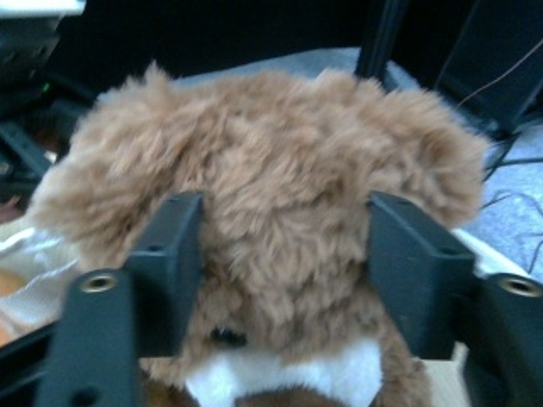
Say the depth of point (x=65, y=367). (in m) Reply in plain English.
Depth: 0.049 metres.
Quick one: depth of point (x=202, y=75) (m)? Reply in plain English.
It's 1.449 metres away.
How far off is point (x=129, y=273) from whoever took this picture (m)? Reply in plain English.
Around 0.070 metres.
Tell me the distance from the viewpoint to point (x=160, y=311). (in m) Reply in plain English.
Its depth is about 0.072 metres.
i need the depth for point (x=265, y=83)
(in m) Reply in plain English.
Around 0.149 metres.
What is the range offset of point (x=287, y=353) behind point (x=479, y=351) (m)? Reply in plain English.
Point (x=287, y=353) is 0.032 metres farther back.
